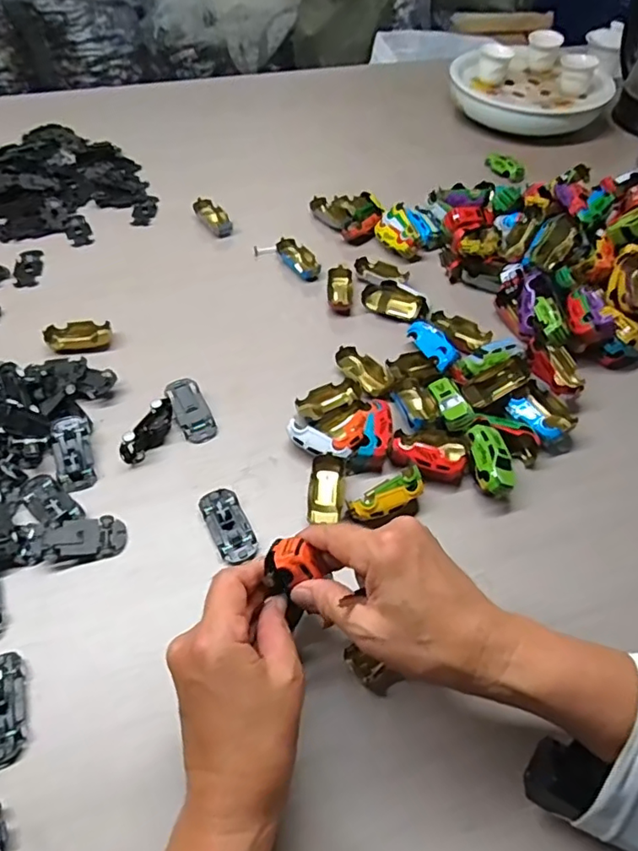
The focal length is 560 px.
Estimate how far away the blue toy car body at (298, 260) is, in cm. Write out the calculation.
Endpoints: (278, 241), (318, 278)
Actual size ≈ 6.4 cm
Apparent size = √((318 − 278)² + (278 − 241)²) = 54 px
Depth = focal length × actual size ÷ apparent size = 560 × 6.4 ÷ 54 = 66.4 cm
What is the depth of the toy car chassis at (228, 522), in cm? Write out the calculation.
Endpoints: (211, 491), (246, 562)
Actual size ≈ 6.3 cm
Apparent size = √((246 − 211)² + (562 − 491)²) = 79 px
Depth = focal length × actual size ÷ apparent size = 560 × 6.3 ÷ 79 = 44.7 cm
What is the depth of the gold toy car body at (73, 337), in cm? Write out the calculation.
Endpoints: (43, 340), (113, 334)
Actual size ≈ 7.1 cm
Apparent size = √((113 − 43)² + (340 − 334)²) = 70 px
Depth = focal length × actual size ÷ apparent size = 560 × 7.1 ÷ 70 = 56.8 cm
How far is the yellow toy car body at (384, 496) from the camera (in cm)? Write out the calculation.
Endpoints: (349, 519), (423, 480)
Actual size ≈ 6.7 cm
Apparent size = √((423 − 349)² + (519 − 480)²) = 84 px
Depth = focal length × actual size ÷ apparent size = 560 × 6.7 ÷ 84 = 44.7 cm
